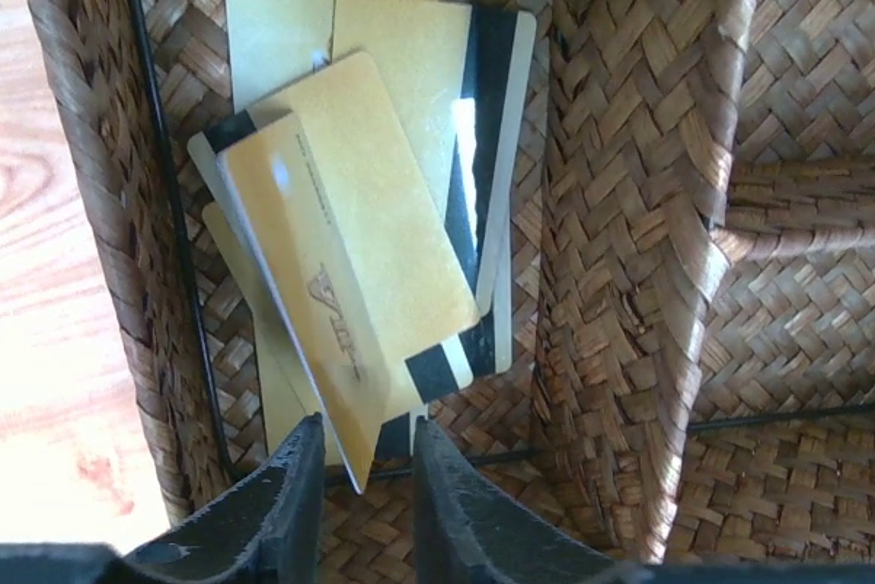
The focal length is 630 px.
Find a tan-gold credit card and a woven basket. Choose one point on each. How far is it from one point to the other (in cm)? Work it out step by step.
Tan-gold credit card: pixel (267, 168), depth ≈ 16.1 cm
Woven basket: pixel (670, 305), depth ≈ 12.9 cm
Offset across the image ≈ 9.6 cm
Depth offset = 16.1 - 12.9 = 3.2 cm
Straight-line distance = √(offset across the image² + depth offset²) = √(9.6² + 3.2²) = 10.1 cm
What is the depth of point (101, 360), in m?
0.192
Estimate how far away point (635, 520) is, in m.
0.155
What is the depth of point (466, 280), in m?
0.193
